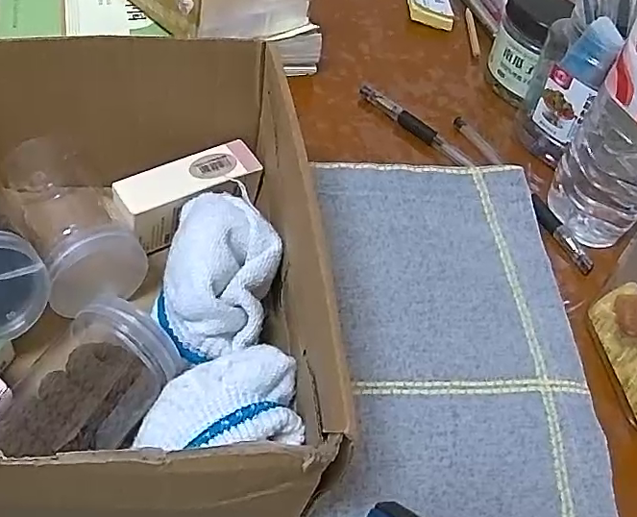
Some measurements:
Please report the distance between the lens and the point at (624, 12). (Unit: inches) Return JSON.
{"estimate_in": 17.0}

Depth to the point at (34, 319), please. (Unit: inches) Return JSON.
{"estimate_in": 12.1}

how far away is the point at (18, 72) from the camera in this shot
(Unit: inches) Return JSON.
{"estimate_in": 13.2}

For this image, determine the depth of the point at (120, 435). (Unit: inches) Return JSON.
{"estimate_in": 11.3}

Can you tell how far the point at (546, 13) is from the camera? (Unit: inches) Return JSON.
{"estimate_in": 19.8}

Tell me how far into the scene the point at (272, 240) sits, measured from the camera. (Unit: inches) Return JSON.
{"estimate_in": 12.8}

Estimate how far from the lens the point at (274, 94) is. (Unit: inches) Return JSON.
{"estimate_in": 13.6}

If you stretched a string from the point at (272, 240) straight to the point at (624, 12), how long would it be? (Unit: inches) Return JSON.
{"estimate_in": 11.9}

